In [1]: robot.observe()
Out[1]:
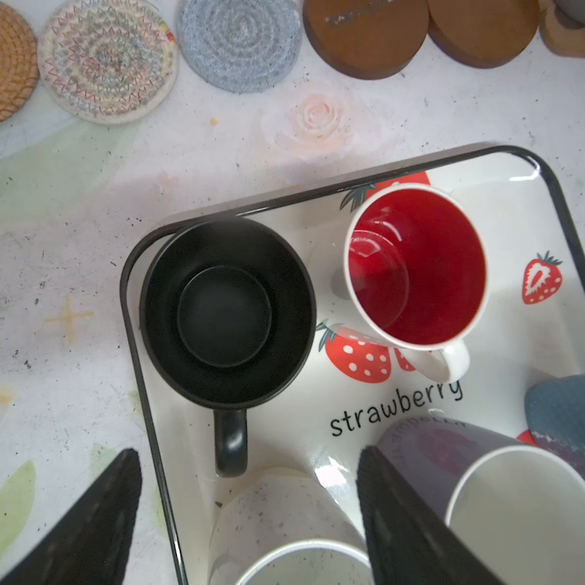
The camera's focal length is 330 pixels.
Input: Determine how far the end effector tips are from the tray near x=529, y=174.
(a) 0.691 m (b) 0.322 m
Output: b
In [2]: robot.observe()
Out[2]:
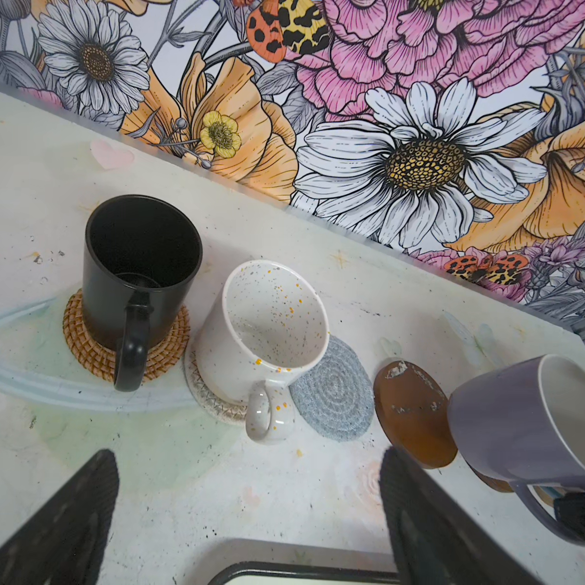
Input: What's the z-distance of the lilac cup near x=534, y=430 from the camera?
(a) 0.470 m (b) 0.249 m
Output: b
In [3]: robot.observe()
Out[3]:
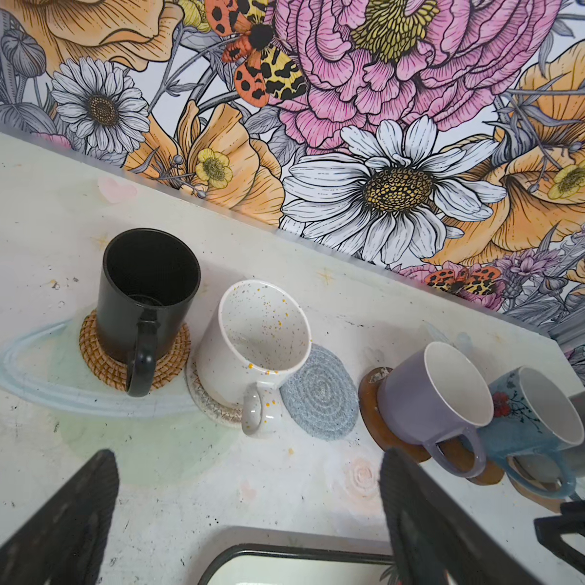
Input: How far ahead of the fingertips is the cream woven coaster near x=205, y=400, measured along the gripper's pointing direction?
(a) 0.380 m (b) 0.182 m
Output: b
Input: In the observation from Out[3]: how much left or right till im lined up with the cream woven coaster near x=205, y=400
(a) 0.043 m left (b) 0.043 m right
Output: a
